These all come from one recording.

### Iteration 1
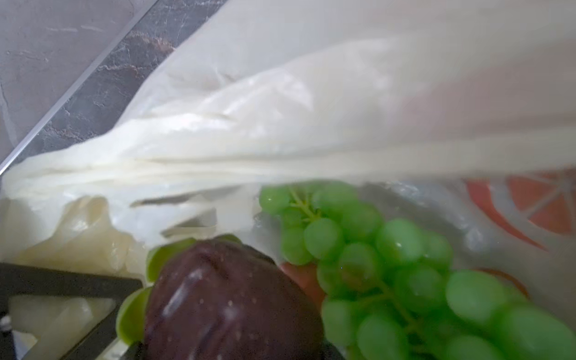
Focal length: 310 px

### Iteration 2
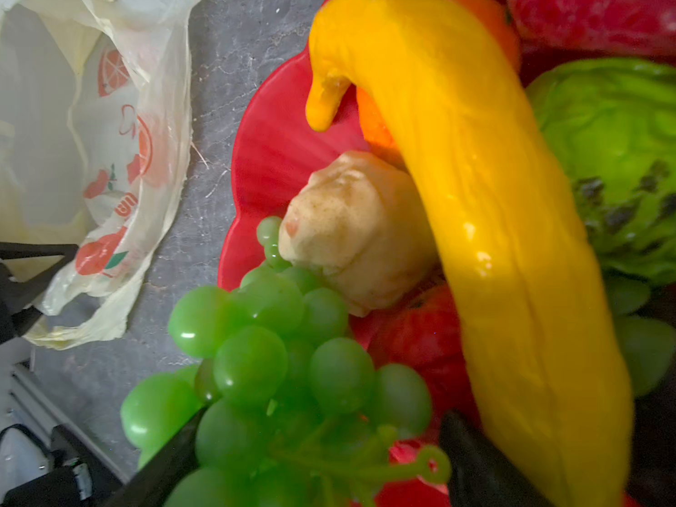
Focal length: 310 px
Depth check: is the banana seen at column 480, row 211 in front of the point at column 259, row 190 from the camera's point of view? Yes
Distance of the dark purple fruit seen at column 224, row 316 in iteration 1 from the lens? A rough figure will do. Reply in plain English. I'd say 7 centimetres.
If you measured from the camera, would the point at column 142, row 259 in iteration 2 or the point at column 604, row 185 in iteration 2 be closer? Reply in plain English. The nearer one is the point at column 604, row 185 in iteration 2.
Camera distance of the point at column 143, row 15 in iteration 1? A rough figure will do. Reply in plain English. Its depth is about 29 centimetres.
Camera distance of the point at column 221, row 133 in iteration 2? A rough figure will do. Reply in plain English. It's about 26 centimetres away.
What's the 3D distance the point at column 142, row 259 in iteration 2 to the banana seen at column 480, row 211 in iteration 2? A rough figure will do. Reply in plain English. Around 31 centimetres.
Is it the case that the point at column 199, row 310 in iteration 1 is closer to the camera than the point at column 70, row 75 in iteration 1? Yes
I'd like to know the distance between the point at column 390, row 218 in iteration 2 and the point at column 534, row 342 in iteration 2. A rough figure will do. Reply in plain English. Approximately 6 centimetres.
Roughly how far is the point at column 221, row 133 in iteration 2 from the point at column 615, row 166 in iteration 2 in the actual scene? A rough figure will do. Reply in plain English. About 26 centimetres apart.
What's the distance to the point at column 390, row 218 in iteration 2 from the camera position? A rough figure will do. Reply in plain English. About 11 centimetres from the camera.
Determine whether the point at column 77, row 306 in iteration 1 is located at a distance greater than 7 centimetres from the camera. Yes
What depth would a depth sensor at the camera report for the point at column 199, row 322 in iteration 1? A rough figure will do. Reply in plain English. 7 centimetres, roughly.
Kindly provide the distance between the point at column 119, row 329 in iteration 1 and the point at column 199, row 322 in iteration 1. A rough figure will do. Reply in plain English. The distance is about 3 centimetres.
